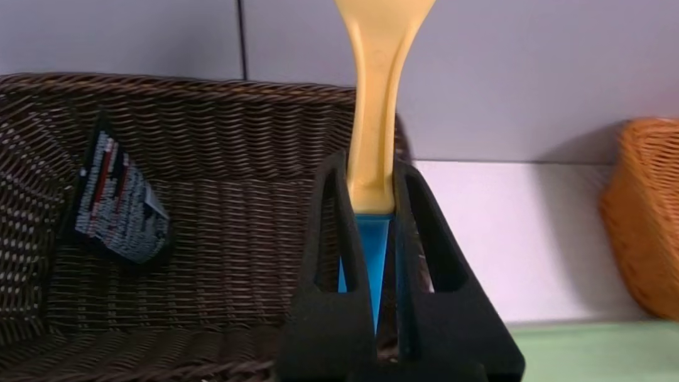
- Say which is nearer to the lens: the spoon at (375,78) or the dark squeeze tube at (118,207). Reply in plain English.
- Of the spoon at (375,78) and the dark squeeze tube at (118,207), the lower depth value goes to the spoon.
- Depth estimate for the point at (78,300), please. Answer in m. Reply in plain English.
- The z-distance from the camera to the point at (78,300) is 0.30 meters.
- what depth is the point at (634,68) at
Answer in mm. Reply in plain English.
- Measured from the camera, the point at (634,68) is 307 millimeters away.
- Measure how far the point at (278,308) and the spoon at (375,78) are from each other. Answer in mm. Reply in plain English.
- Taking depth into account, the point at (278,308) and the spoon at (375,78) are 252 millimeters apart.
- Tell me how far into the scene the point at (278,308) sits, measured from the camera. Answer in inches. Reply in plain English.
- Looking through the camera, the point at (278,308) is about 13 inches away.
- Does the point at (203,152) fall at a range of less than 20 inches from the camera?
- yes
